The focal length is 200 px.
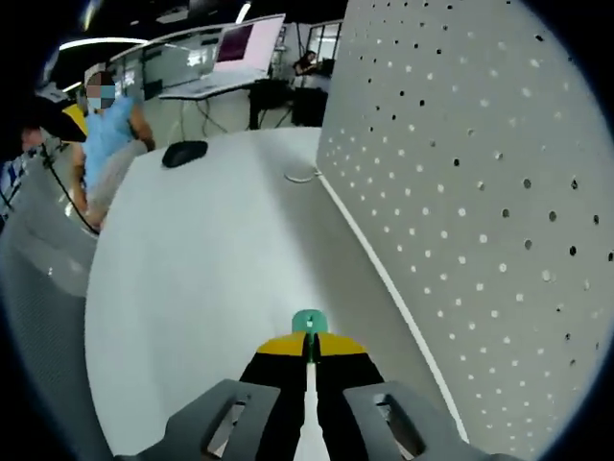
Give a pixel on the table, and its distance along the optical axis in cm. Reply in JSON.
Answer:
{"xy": [192, 288], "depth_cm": 18.4}

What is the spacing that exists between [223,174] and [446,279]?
0.34 meters

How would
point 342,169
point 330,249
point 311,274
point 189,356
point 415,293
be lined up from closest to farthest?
point 189,356
point 415,293
point 311,274
point 330,249
point 342,169

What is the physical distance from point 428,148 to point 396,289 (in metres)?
0.15

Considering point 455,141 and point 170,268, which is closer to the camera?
point 455,141

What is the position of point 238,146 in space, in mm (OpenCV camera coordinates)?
(-152, -192, 380)

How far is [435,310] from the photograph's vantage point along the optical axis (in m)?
0.15

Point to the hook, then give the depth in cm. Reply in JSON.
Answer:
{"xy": [309, 322], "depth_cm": 12.5}

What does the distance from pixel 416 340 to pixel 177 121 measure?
2.16 m

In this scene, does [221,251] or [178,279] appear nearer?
[178,279]

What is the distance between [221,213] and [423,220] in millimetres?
239

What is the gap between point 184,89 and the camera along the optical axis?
43.3cm

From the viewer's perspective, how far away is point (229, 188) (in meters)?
0.29

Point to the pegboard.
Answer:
[499, 192]

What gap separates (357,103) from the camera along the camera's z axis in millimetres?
195

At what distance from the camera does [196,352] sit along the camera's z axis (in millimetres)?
144

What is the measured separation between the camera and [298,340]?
93 mm

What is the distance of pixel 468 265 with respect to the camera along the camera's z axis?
0.12 meters

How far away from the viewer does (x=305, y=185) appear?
1.030 feet

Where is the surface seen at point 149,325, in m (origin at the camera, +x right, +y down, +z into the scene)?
(-0.166, 0.090, 0.146)
